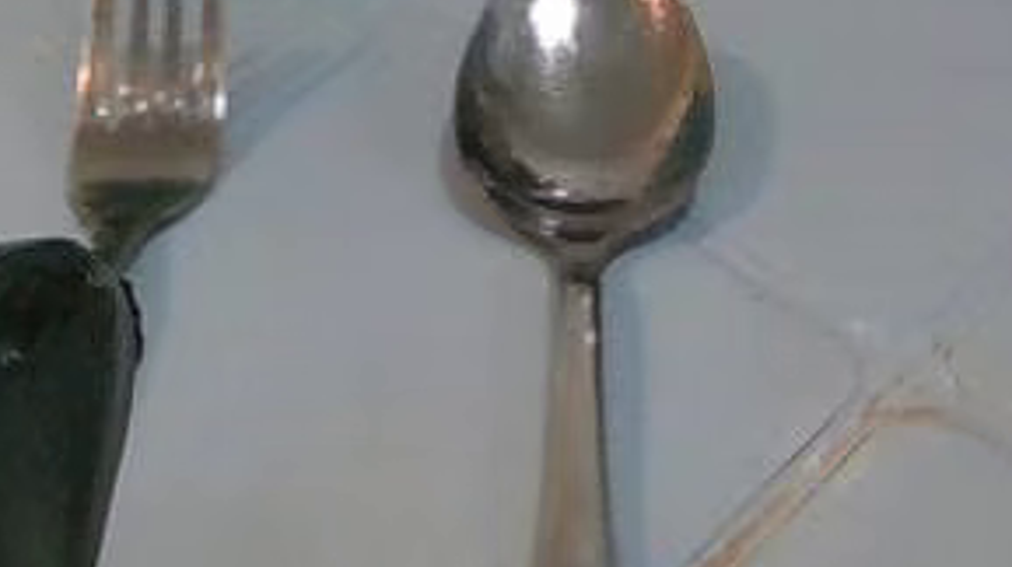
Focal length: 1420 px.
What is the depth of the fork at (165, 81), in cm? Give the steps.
True span ≈ 2.5 cm
Endpoints: (78, 72), (224, 88)
Span in pixels = sqrt((224 - 78)^2 + (88 - 72)^2) = 147 px
Depth = focal length * true span / span in pixels = 1420 * 2.5 / 147 = 24.1 cm
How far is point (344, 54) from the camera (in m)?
0.259
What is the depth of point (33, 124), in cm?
24.2
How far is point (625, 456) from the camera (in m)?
0.173
